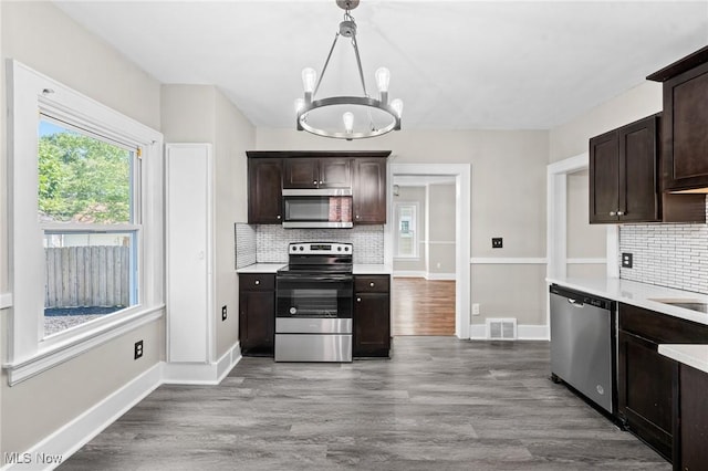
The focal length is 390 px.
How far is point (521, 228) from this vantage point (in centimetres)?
463

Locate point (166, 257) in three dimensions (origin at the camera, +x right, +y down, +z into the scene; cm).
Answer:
(-154, 18, 322)

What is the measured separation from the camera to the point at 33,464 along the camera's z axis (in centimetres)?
197

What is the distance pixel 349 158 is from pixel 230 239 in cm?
150

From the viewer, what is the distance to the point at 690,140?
2.22 meters

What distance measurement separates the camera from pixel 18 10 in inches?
73.7

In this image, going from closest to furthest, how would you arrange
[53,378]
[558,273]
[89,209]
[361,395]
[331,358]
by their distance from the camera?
[53,378], [89,209], [361,395], [331,358], [558,273]

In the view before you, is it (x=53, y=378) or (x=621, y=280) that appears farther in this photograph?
(x=621, y=280)

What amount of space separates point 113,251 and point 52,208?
2.08 feet

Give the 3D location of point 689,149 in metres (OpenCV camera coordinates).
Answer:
(1.91, -0.49, 2.23)

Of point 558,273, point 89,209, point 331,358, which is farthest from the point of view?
point 558,273

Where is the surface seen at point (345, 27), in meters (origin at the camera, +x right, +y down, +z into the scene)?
(-0.04, -1.04, 1.95)

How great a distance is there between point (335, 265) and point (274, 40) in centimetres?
251

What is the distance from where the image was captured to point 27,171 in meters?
1.92

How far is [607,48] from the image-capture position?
2.56m

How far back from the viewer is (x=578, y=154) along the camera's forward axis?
402 cm

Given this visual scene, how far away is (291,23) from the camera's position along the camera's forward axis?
2.28 m

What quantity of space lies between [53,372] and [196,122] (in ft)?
6.74

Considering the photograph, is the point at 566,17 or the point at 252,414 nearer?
the point at 566,17

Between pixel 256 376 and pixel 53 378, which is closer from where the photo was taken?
pixel 53 378

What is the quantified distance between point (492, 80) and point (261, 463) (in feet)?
10.2

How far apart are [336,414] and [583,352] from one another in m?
1.83

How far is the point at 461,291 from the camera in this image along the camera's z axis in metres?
4.65
